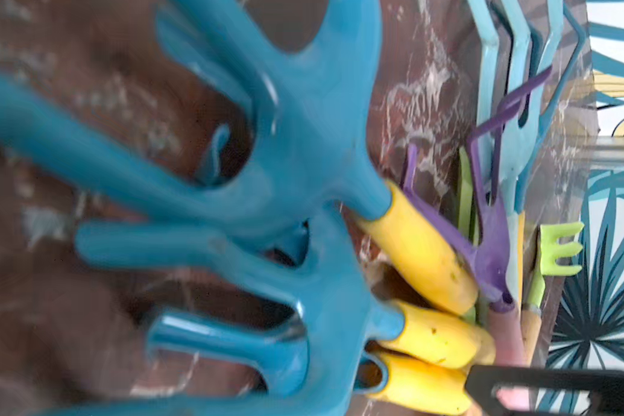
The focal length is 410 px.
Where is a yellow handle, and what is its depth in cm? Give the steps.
Pixel: (408, 239)
Opposite edges: (398, 270), (439, 234)
Span in the image = √((439 − 398)² + (270 − 234)²) = 55 px
Real span ≈ 2.1 cm
Depth = focal length × real span ÷ span in the image = 410 × 2.1 ÷ 55 = 15.7 cm
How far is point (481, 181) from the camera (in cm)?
19.8
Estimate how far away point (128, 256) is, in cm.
7.6
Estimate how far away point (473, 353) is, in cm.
20.2
